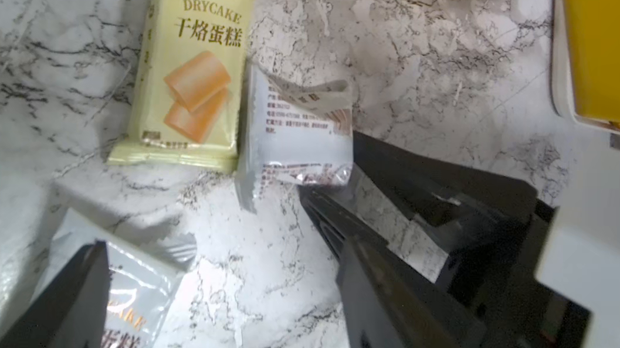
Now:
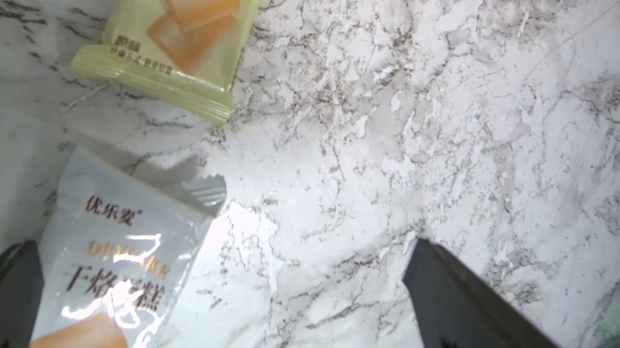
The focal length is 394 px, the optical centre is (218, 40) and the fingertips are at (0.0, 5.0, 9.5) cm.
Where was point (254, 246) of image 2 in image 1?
[221, 301]
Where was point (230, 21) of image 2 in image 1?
[224, 93]
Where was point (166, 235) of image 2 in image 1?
[142, 289]
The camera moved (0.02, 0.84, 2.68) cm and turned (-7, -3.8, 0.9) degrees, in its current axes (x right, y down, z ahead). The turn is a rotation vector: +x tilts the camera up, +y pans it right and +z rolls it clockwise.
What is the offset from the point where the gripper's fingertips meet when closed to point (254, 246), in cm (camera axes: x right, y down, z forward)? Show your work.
Match in image 1: (221, 301)
Lens distortion: small
Corrected for the turn = (221, 301) rotated by (7, 3.8, -0.9) degrees = (250, 237)
Disparity in y = 237 - 246 = -9 px, too small to triangulate
Depth ≈ 15.5 cm
Right of the camera ≈ 1.4 cm
Down from the camera ≈ 7.6 cm
From the fingertips = (right, down, depth) - fingertips = (1.4, 7.6, 15.5) - (0.0, 5.0, 9.5) = (1.4, 2.6, 6.0) cm
If I closed now, would that point be between the fingertips? no
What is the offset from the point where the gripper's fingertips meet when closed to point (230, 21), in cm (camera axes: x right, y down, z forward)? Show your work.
Match in image 1: (224, 93)
Lens distortion: small, but non-square pixels can throw off triangulation
Depth ≈ 12.5 cm
Right of the camera = (x - centre x) * depth / focal length = (230 - 218) * 12.5 / 394 = 0.4 cm
Down from the camera = (y - centre y) * depth / focal length = (21 - 40) * 12.5 / 394 = -0.6 cm
From the fingertips = (right, down, depth) - fingertips = (0.4, -0.6, 12.5) - (0.0, 5.0, 9.5) = (0.4, -5.6, 3.0) cm
If I closed now, would that point be between the fingertips? no
